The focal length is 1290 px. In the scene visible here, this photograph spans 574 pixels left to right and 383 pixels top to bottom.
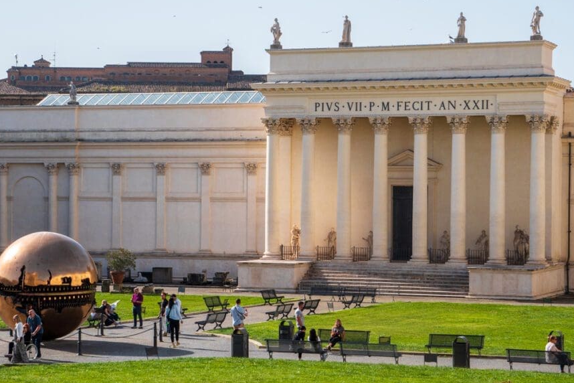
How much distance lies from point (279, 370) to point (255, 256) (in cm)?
3636

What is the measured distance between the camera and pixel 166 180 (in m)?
73.4

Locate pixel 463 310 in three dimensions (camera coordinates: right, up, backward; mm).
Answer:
(7302, -4919, -53461)

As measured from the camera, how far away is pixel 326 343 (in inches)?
1599

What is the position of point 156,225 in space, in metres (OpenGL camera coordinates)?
(-7.42, -1.93, -73.48)

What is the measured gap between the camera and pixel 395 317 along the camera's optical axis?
50.1 metres

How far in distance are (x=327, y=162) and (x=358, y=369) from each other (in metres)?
33.7

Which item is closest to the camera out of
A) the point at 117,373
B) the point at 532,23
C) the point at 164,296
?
the point at 117,373

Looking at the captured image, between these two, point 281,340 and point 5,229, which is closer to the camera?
point 281,340

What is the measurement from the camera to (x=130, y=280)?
71132mm

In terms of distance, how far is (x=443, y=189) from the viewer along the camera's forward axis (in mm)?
66907

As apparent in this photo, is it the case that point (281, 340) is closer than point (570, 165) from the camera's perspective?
Yes

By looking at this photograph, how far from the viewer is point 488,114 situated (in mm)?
62352

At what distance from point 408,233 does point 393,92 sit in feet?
26.3

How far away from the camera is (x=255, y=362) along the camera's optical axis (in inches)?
1437

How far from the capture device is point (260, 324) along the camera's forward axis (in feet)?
156

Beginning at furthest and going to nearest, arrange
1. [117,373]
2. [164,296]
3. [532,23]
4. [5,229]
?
[5,229] → [532,23] → [164,296] → [117,373]

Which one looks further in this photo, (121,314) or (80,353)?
(121,314)

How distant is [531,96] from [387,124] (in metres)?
7.28

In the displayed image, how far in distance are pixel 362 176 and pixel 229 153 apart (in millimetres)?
8151

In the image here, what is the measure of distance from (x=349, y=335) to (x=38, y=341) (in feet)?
30.8

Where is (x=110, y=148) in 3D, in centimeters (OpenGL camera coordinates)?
(-1014, 244, -7403)

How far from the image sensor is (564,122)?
65554 millimetres
